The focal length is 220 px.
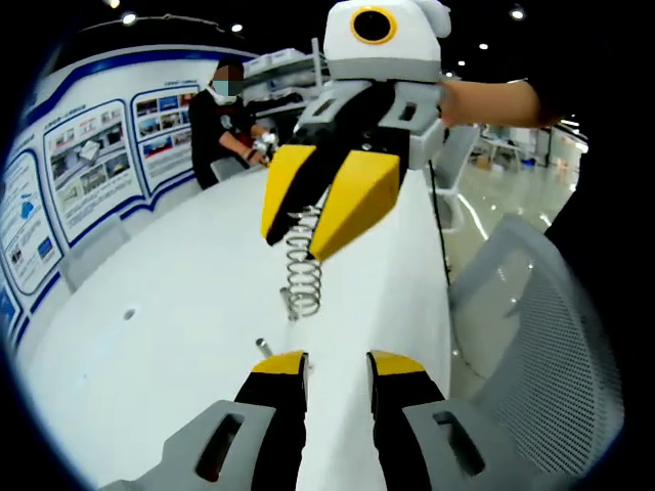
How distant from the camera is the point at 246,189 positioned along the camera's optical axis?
931 mm

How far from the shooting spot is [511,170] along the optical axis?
3367 millimetres

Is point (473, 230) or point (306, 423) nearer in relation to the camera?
point (306, 423)

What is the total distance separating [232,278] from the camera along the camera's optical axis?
395 mm

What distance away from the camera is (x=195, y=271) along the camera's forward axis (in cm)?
42.4

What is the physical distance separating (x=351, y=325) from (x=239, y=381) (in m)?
0.170

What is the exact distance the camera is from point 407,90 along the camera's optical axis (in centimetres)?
10.1

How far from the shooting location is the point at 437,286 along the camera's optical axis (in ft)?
1.074

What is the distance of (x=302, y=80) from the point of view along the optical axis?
2.586m

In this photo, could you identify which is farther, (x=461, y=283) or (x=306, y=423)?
(x=461, y=283)

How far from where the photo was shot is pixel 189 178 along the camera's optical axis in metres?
1.977

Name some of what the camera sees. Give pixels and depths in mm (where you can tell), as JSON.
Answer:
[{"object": "short metal pin", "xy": [262, 347], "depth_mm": 206}, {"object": "mesh chair", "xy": [531, 337]}]

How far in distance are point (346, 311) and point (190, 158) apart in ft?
8.426

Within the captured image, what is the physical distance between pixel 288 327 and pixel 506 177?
509.1 centimetres

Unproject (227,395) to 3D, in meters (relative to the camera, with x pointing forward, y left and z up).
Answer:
(0.201, 0.131, -0.181)

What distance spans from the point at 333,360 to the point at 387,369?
7.28 inches

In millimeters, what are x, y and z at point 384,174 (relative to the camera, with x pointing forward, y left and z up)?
(75, -19, 28)

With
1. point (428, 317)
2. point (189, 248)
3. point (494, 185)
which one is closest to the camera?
point (428, 317)
